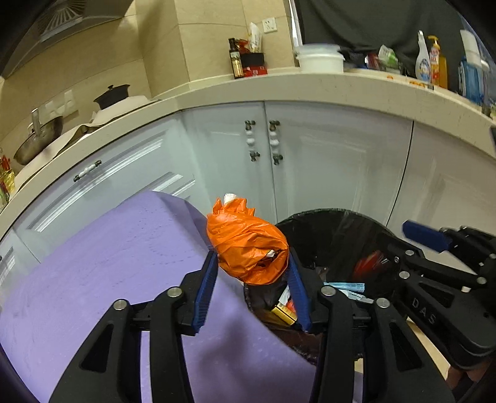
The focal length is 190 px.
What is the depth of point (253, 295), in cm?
25.9
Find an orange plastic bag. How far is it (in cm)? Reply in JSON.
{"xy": [241, 238], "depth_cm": 10.2}
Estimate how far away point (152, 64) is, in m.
0.757
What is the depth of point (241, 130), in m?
0.517
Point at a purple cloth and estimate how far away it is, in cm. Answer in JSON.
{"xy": [138, 251], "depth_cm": 23.3}
